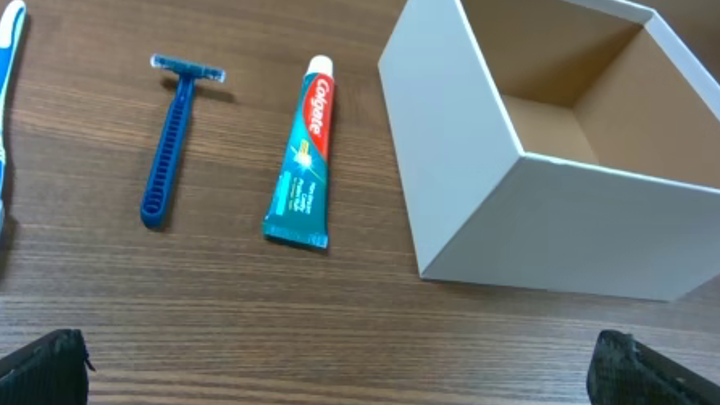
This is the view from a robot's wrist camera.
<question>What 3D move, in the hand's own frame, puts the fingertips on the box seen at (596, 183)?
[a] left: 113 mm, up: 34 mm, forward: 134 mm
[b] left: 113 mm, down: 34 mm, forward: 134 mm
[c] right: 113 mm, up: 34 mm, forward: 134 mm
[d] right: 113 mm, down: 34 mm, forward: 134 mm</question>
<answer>[d]</answer>
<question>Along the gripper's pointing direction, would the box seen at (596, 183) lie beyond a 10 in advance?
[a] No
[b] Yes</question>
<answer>[a]</answer>
